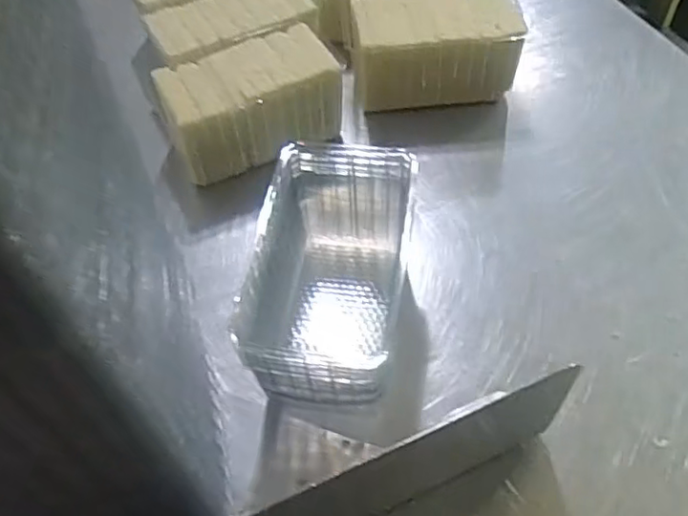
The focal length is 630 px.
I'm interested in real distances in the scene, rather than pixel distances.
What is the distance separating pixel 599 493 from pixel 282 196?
0.351 m

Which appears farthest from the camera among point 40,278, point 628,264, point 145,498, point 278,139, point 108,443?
point 278,139

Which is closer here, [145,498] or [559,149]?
[145,498]

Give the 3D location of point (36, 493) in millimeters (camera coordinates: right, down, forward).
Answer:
(-149, 115, 307)

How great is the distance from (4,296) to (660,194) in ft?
2.165

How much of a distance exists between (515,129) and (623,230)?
17.4 cm

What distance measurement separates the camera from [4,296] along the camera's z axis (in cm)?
20.0

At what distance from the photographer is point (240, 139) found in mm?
677

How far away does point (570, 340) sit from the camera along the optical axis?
577 millimetres

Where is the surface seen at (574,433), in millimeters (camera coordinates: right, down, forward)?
(189, 144, 519)

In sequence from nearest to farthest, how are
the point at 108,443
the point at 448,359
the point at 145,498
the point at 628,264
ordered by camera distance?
the point at 108,443, the point at 145,498, the point at 448,359, the point at 628,264

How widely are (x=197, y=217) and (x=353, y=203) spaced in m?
0.196

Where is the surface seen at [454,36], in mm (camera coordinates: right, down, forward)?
(120, -240, 686)

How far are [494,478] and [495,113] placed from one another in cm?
44.4

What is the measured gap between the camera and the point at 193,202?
2.333 ft

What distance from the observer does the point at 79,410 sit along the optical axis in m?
0.266

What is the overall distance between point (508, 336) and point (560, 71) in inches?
15.36

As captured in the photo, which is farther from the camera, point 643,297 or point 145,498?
point 643,297

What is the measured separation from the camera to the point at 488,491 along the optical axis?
49.4cm

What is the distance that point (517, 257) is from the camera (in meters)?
0.638

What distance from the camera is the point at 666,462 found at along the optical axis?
0.500 meters

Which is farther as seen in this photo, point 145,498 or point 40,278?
point 145,498

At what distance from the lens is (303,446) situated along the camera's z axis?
525mm
